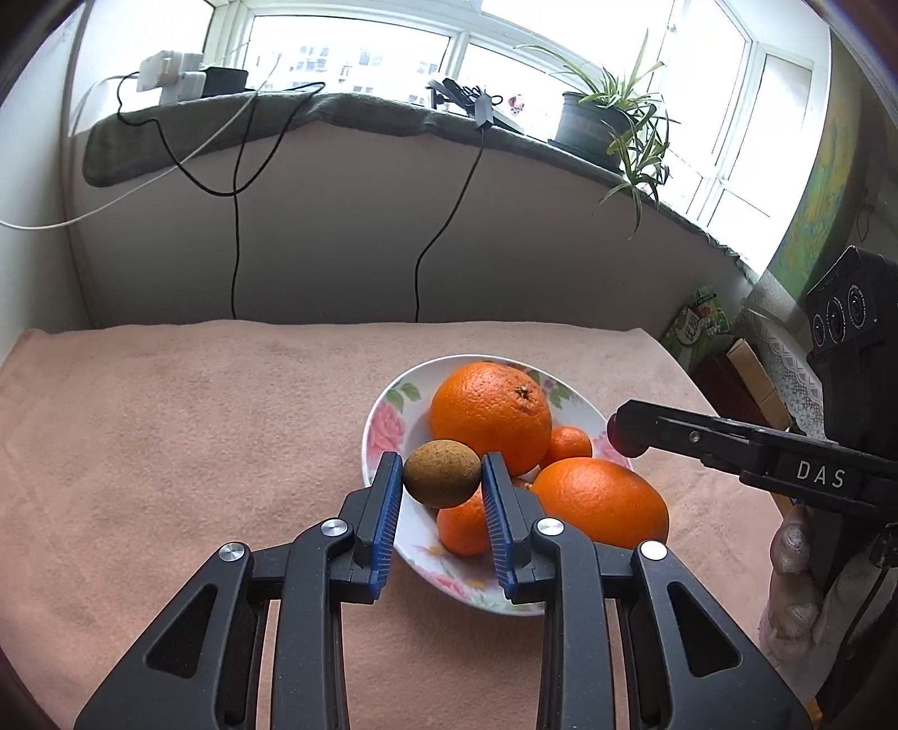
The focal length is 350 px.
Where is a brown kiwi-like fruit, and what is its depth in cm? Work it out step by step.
Location: (441, 473)
Edge pixels: (442, 439), (442, 509)
Span in pixels = 509 - 439 = 70 px
Physical span ≈ 2.4 cm
Depth = focal length · physical span / span in pixels = 350 · 2.4 / 70 = 12.0 cm
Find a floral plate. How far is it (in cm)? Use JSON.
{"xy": [380, 416], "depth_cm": 19.2}
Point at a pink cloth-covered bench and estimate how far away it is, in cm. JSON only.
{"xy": [168, 427], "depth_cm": 16.8}
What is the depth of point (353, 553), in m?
0.073
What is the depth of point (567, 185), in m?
0.402
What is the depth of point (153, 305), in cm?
32.1
